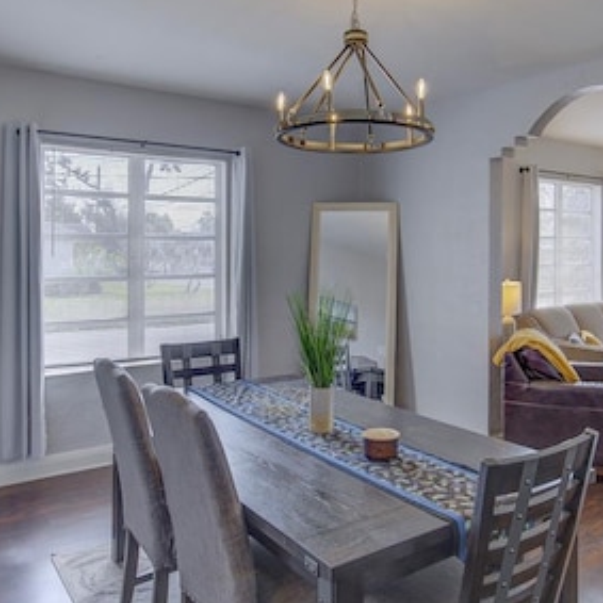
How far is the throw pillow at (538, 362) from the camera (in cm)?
409.6
